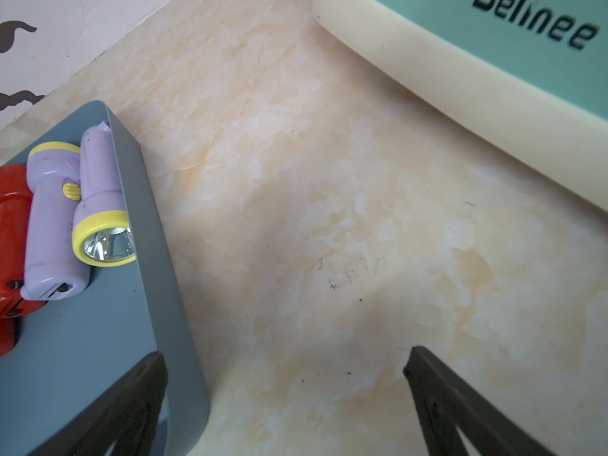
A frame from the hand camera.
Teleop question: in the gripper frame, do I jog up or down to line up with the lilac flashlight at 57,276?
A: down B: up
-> A: down
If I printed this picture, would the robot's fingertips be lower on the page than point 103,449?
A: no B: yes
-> A: no
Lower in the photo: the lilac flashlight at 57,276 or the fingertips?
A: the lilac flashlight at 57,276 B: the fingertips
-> B: the fingertips
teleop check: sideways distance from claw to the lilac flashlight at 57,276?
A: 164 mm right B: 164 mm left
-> B: 164 mm left
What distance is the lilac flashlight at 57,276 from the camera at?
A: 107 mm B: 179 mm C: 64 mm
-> B: 179 mm
